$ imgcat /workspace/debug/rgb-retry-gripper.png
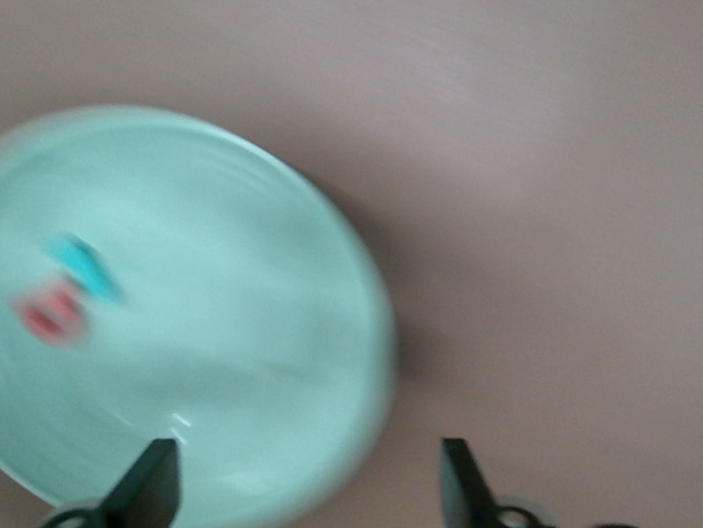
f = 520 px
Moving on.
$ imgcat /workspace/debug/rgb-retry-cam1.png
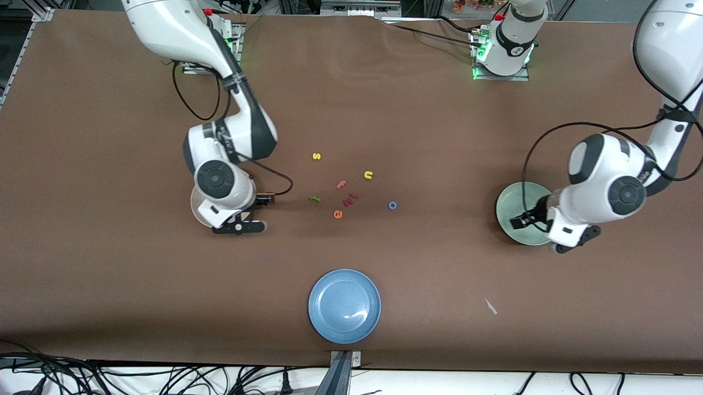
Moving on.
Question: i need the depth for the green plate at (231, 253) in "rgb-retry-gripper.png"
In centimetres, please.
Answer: Approximately 23.8 cm.

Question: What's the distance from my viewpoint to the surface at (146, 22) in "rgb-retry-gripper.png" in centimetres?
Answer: Approximately 21.6 cm.

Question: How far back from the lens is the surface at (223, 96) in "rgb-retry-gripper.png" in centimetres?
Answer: Approximately 22.5 cm.

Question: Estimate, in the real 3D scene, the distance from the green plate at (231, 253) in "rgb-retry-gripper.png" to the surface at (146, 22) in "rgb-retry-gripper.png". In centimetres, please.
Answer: Approximately 10.4 cm.

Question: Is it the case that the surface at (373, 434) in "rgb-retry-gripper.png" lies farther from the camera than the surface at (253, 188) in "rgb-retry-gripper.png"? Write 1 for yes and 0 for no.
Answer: 1

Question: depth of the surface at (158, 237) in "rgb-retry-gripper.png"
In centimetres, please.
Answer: Approximately 23.6 cm.

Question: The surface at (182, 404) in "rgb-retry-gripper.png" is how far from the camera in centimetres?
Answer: Approximately 25.8 cm.

